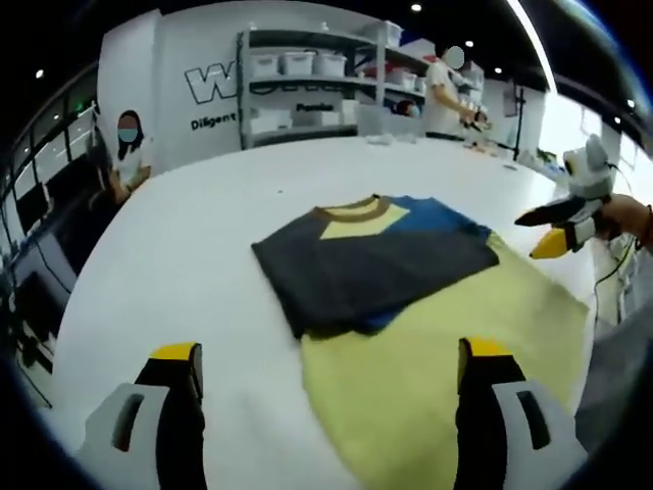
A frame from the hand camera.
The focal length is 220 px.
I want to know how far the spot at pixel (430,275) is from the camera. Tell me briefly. 22.5 cm, roughly.
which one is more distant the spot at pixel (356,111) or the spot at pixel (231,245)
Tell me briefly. The spot at pixel (356,111) is the more distant one.
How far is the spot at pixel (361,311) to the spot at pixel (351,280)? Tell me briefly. It's about 4.2 cm.
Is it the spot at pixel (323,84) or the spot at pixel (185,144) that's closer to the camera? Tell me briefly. the spot at pixel (185,144)
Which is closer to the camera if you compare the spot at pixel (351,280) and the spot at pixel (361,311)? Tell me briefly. The spot at pixel (361,311), by the look of it.
